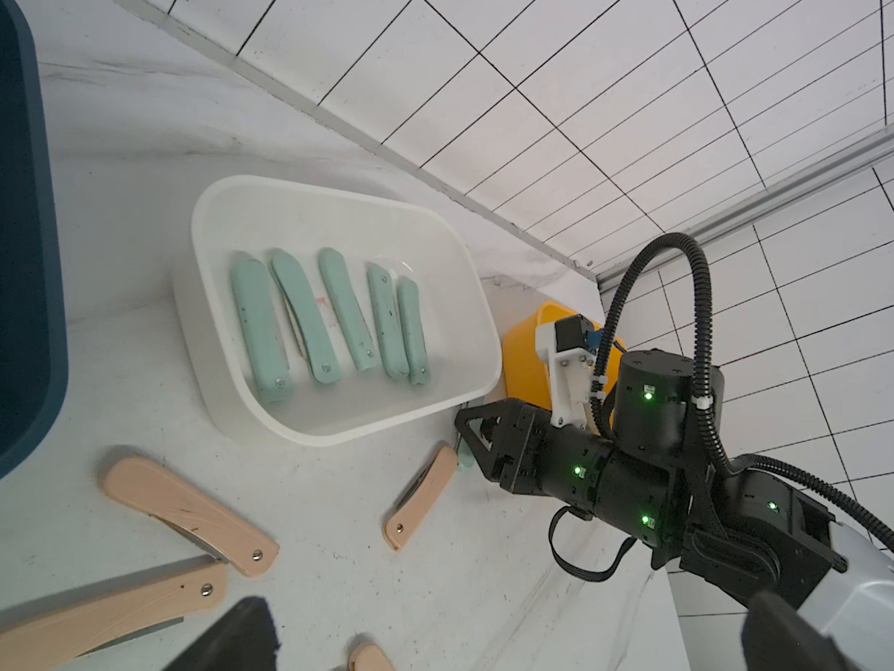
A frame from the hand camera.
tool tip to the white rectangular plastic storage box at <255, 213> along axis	27 centimeters.
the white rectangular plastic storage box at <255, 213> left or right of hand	Left.
